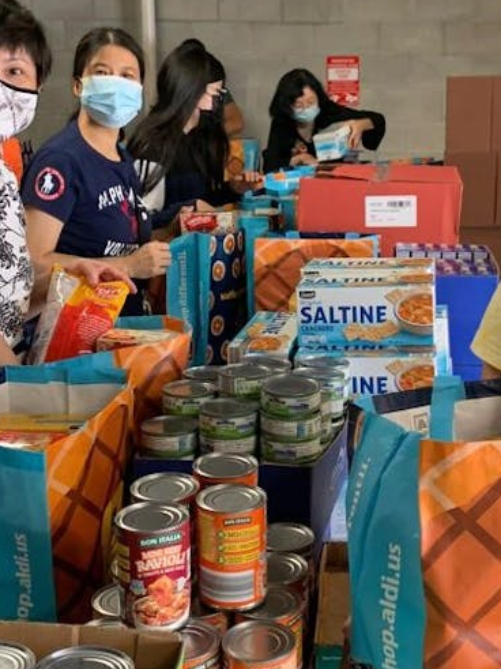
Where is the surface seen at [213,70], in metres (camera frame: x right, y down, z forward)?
(-0.14, -0.98, 3.53)

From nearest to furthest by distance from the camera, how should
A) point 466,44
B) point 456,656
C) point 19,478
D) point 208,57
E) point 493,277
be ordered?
point 456,656
point 19,478
point 493,277
point 208,57
point 466,44

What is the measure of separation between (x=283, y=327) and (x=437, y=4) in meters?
4.71

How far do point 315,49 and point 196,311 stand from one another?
4130 mm

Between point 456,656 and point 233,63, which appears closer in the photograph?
point 456,656

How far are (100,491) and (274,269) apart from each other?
1.38 meters

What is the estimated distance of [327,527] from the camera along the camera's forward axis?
147 centimetres

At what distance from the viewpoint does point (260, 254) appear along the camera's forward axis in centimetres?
260

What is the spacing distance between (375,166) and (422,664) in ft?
8.34

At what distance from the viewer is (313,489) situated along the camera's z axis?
135cm

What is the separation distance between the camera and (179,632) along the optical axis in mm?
979

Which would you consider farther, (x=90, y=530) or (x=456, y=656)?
(x=90, y=530)

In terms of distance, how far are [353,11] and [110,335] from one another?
16.5ft

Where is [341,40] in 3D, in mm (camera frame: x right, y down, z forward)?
(599, -1948, 6275)

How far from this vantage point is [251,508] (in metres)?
1.07

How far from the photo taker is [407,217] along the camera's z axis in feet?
9.61

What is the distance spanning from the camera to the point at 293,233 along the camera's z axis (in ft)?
9.18

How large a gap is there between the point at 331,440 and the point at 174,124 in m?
2.25

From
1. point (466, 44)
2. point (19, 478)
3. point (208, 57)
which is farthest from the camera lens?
point (466, 44)

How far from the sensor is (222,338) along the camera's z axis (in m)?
2.72

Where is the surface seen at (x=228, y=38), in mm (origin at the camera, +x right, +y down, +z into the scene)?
(-150, -1973, 6354)

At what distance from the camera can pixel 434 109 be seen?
6299mm

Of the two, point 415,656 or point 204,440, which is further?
point 204,440
